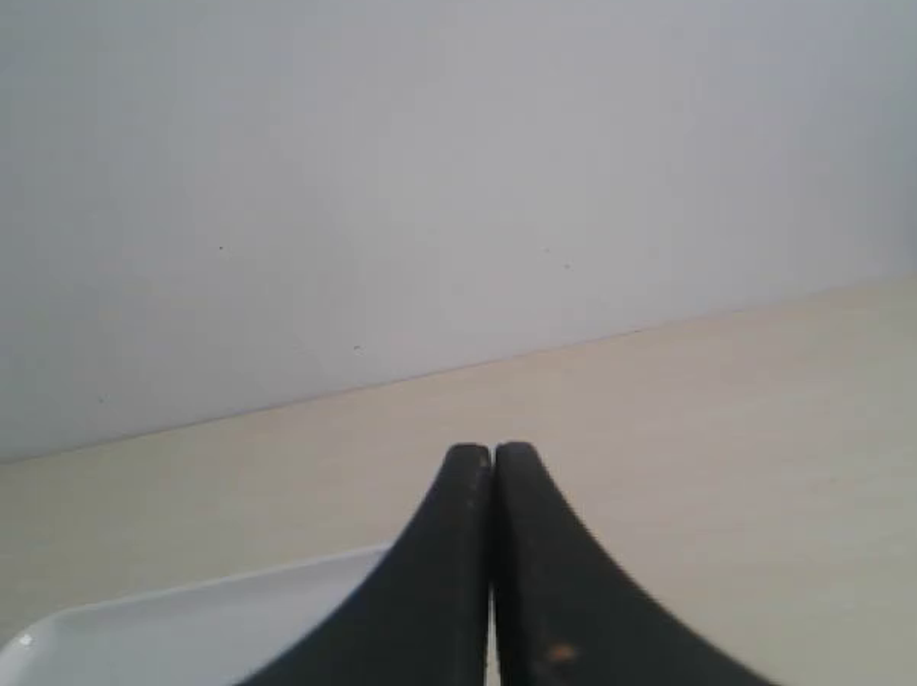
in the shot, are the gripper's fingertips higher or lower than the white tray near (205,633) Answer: The gripper's fingertips are higher in the shot.
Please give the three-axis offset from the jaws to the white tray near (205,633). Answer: 16.2 centimetres left, 26.6 centimetres down and 24.5 centimetres forward, relative to the hand.
